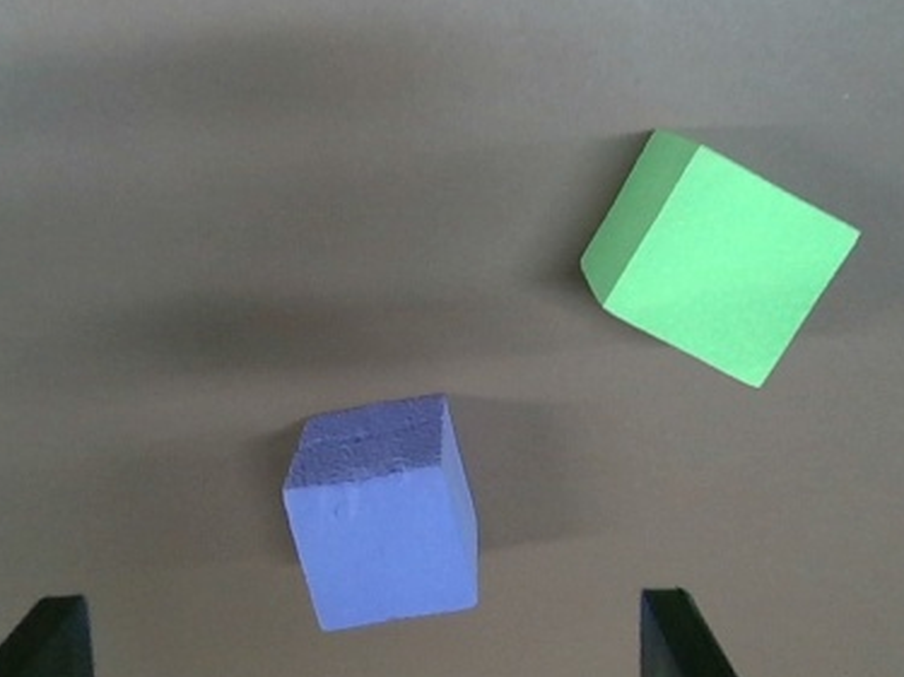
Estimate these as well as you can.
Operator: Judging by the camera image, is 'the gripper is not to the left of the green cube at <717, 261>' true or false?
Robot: false
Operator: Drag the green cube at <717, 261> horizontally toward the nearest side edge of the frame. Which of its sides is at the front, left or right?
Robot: right
